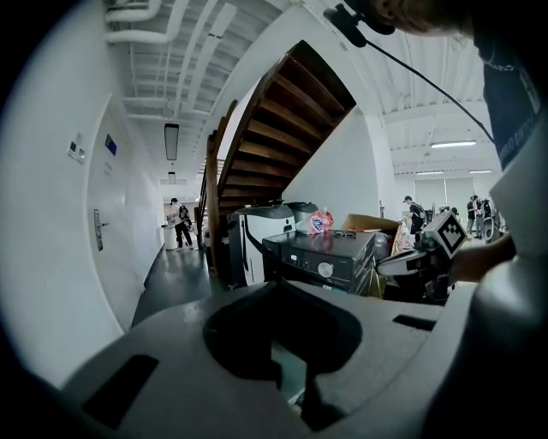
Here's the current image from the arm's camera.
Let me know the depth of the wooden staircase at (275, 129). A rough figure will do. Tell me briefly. About 1.4 m from the camera.
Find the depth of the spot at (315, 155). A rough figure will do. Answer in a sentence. It's 2.0 m away.
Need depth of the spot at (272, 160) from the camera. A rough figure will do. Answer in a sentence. I'd say 1.9 m.
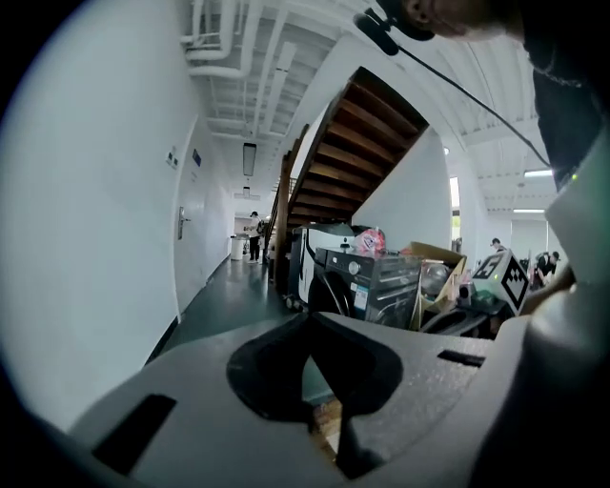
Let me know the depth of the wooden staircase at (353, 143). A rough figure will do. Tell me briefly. About 1.5 m from the camera.
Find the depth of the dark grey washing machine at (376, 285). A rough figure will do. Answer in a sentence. It's 0.6 m away.
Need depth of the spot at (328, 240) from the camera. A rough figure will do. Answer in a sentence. I'd say 1.4 m.
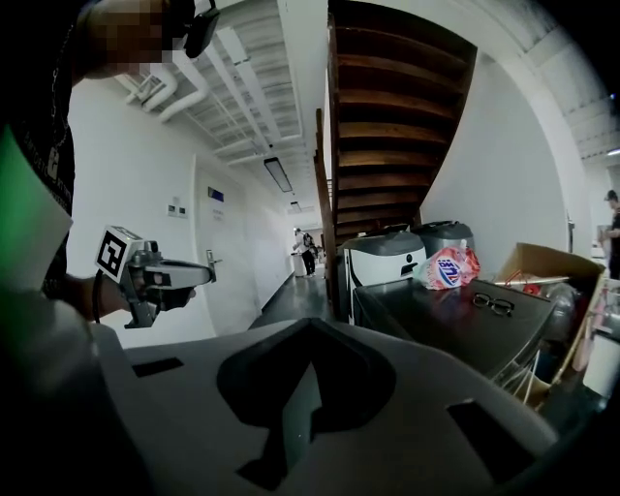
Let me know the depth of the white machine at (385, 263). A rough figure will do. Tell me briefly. About 0.8 m from the camera.
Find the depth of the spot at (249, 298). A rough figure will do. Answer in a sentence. It's 2.0 m away.
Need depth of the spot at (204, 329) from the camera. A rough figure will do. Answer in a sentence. I'd say 1.1 m.
